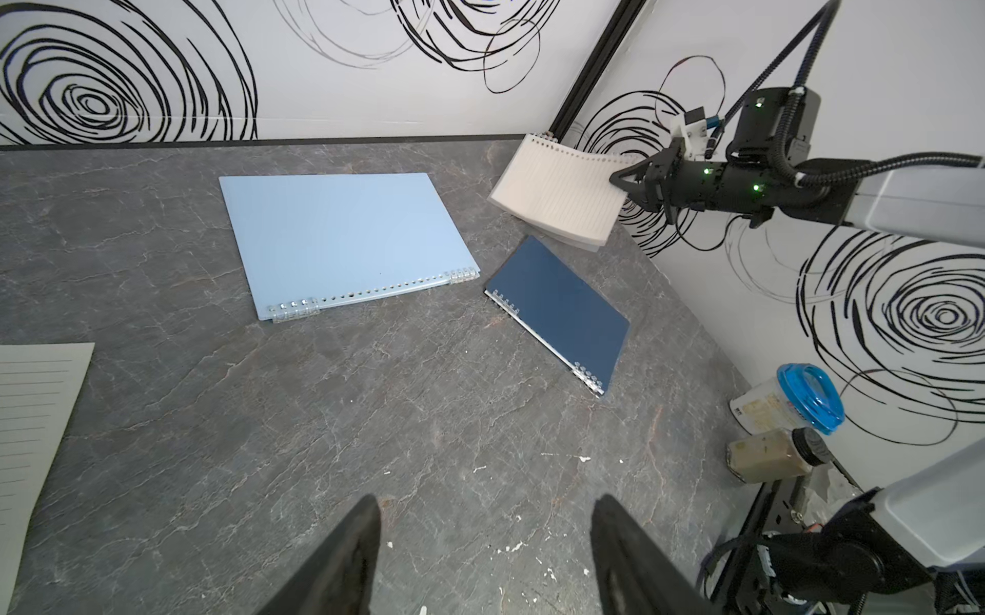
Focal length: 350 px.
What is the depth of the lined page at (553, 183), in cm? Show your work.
Actual size: about 20.5 cm
Endpoints: (506, 170), (622, 203)
Apparent size = sqrt((622 - 506)^2 + (203 - 170)^2) = 121 px
Distance = focal length * actual size / apparent size = 350 * 20.5 / 121 = 59.3 cm
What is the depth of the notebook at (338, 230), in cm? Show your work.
Actual size: about 25.9 cm
Endpoints: (240, 252), (443, 207)
Apparent size = sqrt((443 - 240)^2 + (252 - 207)^2) = 208 px
Distance = focal length * actual size / apparent size = 350 * 25.9 / 208 = 43.6 cm
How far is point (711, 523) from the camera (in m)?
0.434
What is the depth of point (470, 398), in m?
0.384
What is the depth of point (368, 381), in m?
0.348
